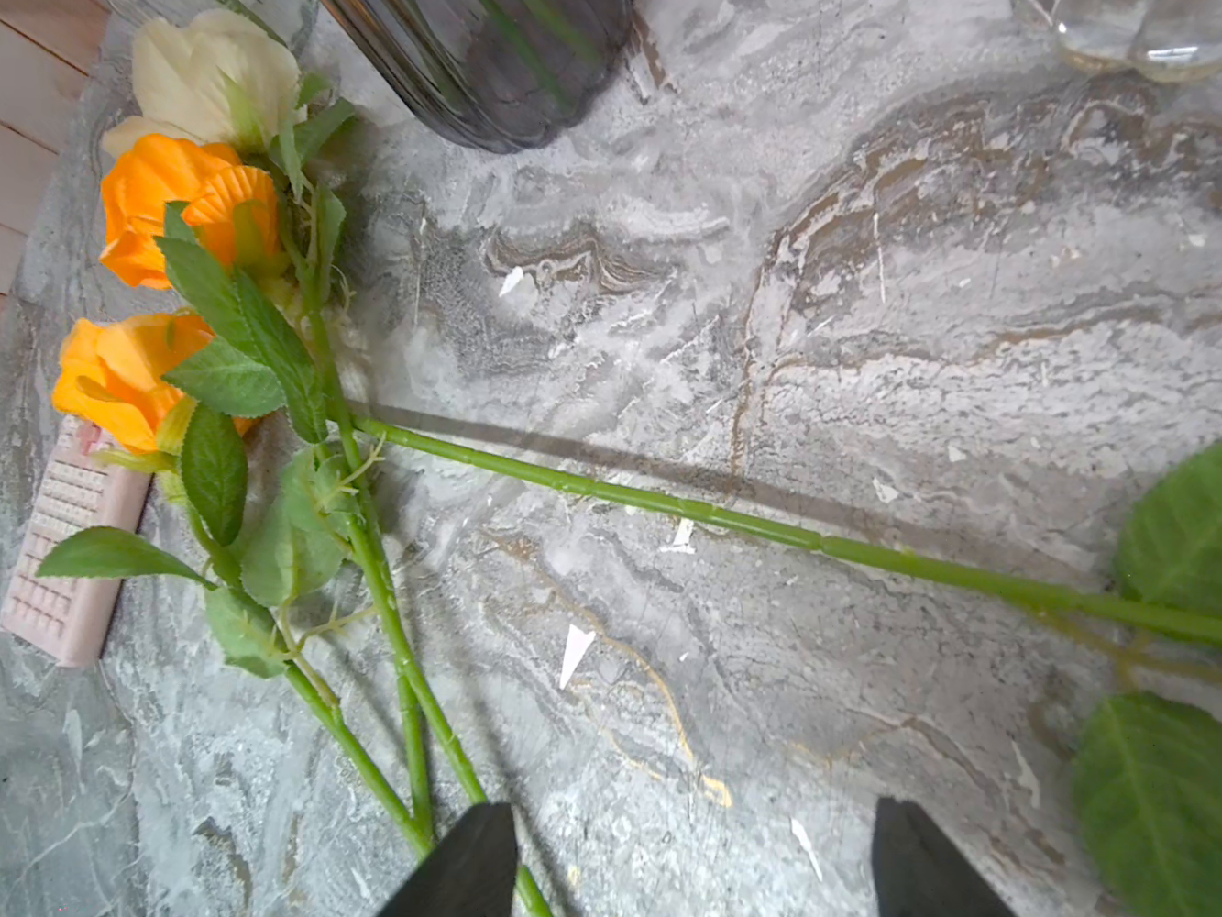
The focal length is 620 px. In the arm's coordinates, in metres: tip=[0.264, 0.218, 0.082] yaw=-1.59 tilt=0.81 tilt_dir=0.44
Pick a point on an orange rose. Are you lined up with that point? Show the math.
Orange rose: at (168, 171)
Spot straight below the gripper: (821, 760)
Gap right in the image ~ -0.235 m
Gap up in the image ~ 0.195 m
Image right, in the arm's axes = (cos(yaw), sin(yaw)) = (cos(-1.59), sin(-1.59)) = (-0.019, -1.000)
Image up, in the arm's axes = (-sin(yaw), cos(yaw)) = (1.000, -0.019)
Move = gap right * image right + gap up * image up = -0.235 * (-0.019, -1.000) + 0.195 * (1.000, -0.019) = (0.199, 0.231) m
Target = tip + move = (0.264, 0.218) + (0.199, 0.231) = (0.463, 0.449) m
Length of the move = sqrt(0.199**2 + 0.231**2) = 0.305 m
Lined up (within 0.02 m)? 0.305 >= 0.02, so no
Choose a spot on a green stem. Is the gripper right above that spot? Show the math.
Green stem: at (1036, 595)
Spot straight below the gripper: (821, 760)
Gap right in the image ~ 0.053 m
Gap up in the image ~ 0.038 m
Image right, in the arm's axes = (cos(yaw), sin(yaw)) = (cos(-1.59), sin(-1.59)) = (-0.019, -1.000)
Image up, in the arm's axes = (-sin(yaw), cos(yaw)) = (1.000, -0.019)
Move = gap right * image right + gap up * image up = 0.053 * (-0.019, -1.000) + 0.038 * (1.000, -0.019) = (0.037, -0.054) m
Target = tip + move = (0.264, 0.218) + (0.037, -0.054) = (0.301, 0.164) m
Length of the move = sqrt(0.037**2 + (-0.054)**2) = 0.065 m
Lined up (within 0.02 m)? 0.065 >= 0.02, so no
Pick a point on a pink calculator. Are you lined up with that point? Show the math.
Pink calculator: at (51, 611)
Spot straight below the gripper: (821, 760)
Gap right in the image ~ -0.379 m
Gap up in the image ~ 0.040 m
Image right, in the arm's axes = (cos(yaw), sin(yaw)) = (cos(-1.59), sin(-1.59)) = (-0.019, -1.000)
Image up, in the arm's axes = (-sin(yaw), cos(yaw)) = (1.000, -0.019)
Move = gap right * image right + gap up * image up = -0.379 * (-0.019, -1.000) + 0.040 * (1.000, -0.019) = (0.047, 0.378) m
Target = tip + move = (0.264, 0.218) + (0.047, 0.378) = (0.311, 0.596) m
Length of the move = sqrt(0.047**2 + 0.378**2) = 0.381 m
Lined up (within 0.02 m)? 0.381 >= 0.02, so no
